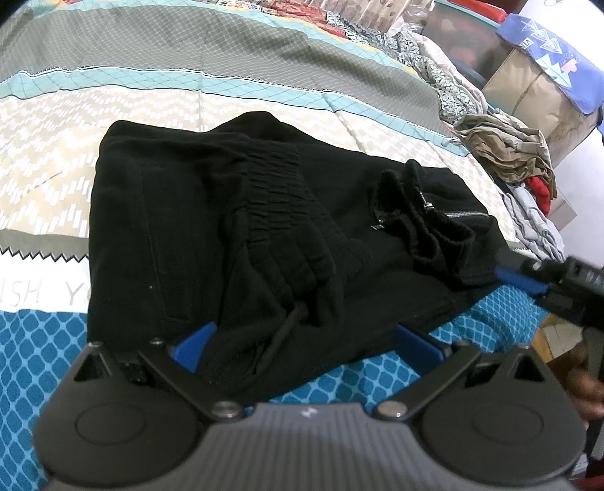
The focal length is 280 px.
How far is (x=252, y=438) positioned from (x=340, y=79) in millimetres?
666

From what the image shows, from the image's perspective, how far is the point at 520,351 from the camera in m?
0.070

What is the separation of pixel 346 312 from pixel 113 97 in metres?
0.366

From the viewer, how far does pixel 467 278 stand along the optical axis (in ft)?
0.816

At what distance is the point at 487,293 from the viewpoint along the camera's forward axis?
0.901 feet

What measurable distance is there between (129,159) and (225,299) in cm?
12.5

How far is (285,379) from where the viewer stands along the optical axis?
0.143 metres

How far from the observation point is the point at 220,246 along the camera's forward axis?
0.584 ft

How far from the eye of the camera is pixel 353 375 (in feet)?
0.539

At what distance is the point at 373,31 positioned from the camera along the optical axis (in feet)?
2.871

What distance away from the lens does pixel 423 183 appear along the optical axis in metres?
0.271

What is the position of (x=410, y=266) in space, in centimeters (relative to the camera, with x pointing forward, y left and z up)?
(24.1, -9.3, -0.6)

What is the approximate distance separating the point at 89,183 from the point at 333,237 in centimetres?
20.7

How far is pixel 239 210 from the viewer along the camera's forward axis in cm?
18.6

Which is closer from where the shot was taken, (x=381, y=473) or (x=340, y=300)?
(x=381, y=473)

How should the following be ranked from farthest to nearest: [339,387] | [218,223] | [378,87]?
[378,87] > [218,223] > [339,387]

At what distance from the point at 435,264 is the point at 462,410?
206mm

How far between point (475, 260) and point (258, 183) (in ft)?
0.774

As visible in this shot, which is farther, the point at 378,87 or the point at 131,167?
the point at 378,87

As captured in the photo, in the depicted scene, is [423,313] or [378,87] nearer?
[423,313]

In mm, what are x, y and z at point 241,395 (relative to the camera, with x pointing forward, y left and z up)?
(129, 35, -70)

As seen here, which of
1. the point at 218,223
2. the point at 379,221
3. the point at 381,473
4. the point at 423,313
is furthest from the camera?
the point at 379,221

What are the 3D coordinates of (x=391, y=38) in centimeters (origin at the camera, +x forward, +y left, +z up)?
(89.9, -36.1, 96.1)
